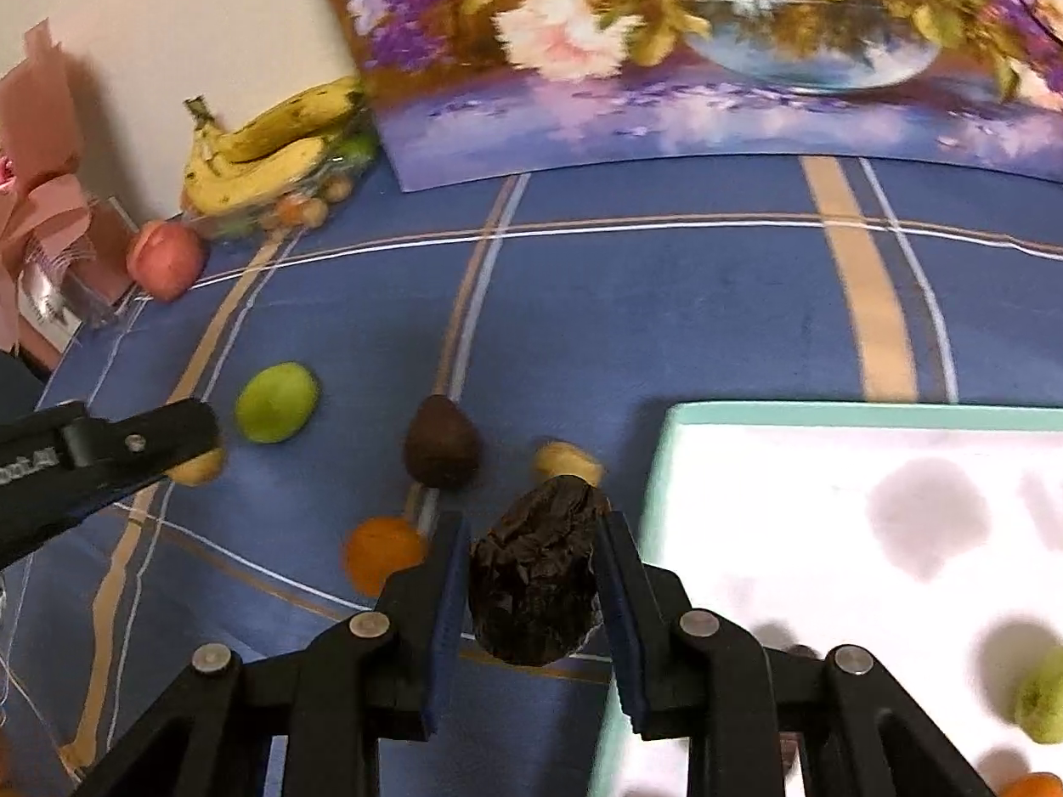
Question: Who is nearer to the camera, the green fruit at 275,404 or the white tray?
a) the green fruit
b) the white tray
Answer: b

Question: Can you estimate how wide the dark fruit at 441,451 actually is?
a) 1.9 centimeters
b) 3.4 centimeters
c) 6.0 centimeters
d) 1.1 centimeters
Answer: b

